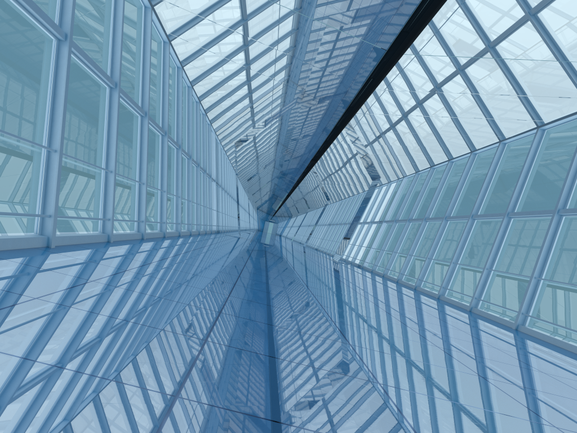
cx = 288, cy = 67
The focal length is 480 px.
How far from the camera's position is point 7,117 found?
3303 centimetres

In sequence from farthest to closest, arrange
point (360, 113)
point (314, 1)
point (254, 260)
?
1. point (360, 113)
2. point (254, 260)
3. point (314, 1)

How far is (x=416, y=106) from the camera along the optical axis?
10221 millimetres

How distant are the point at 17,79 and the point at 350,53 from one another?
34.0m

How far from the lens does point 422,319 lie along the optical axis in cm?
653

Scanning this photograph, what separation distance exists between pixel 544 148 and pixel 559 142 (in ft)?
5.92

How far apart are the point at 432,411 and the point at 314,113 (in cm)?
994

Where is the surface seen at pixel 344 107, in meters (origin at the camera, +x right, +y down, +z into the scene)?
(1.25, 0.89, 10.76)

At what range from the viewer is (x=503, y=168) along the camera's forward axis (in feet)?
113

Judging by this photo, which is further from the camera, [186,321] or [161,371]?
[186,321]

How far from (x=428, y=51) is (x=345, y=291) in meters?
4.18

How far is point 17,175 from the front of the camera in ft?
97.4

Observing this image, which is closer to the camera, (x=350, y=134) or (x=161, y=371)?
(x=161, y=371)

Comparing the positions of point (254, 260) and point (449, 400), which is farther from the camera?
point (254, 260)

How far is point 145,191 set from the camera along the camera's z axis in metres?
8.90

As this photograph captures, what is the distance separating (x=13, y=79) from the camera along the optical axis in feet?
114

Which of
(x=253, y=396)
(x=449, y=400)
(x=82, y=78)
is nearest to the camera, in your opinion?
(x=253, y=396)

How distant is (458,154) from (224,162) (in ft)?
38.1

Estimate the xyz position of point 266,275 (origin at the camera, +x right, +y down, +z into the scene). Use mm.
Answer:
(-334, 3205, 7347)

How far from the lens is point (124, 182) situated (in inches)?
890

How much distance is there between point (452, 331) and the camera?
5.98 m

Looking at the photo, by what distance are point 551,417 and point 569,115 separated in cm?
902

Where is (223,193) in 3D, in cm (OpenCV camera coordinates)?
(-311, 606, 2297)
